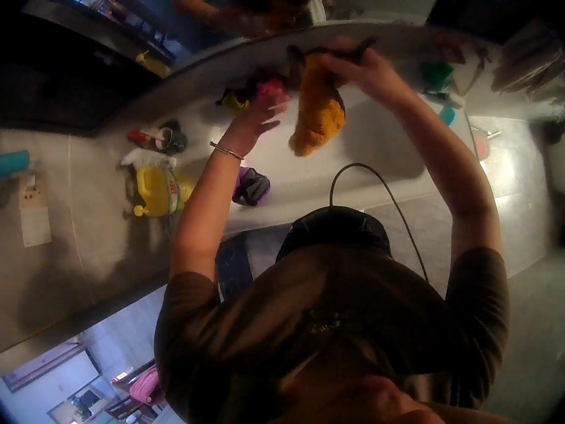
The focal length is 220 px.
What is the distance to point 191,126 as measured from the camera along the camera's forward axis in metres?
0.70

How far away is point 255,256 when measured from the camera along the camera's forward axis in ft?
4.84

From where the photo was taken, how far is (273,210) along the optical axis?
0.69 metres

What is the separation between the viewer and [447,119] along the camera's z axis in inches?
20.25

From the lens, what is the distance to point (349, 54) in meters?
0.20

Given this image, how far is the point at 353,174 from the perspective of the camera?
679 mm

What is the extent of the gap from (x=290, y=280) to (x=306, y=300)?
0.124ft

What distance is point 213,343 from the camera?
0.612 ft

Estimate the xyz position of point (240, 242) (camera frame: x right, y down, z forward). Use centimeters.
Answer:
(-29.5, 21.0, 148.9)

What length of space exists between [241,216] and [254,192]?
0.09m

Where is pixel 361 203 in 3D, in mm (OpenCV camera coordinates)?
(233, -26, 616)

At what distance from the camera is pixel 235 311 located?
23.1cm

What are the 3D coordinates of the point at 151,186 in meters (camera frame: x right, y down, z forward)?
(-0.370, -0.076, 0.532)

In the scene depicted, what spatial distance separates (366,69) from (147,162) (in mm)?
650

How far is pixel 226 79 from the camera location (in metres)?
0.56
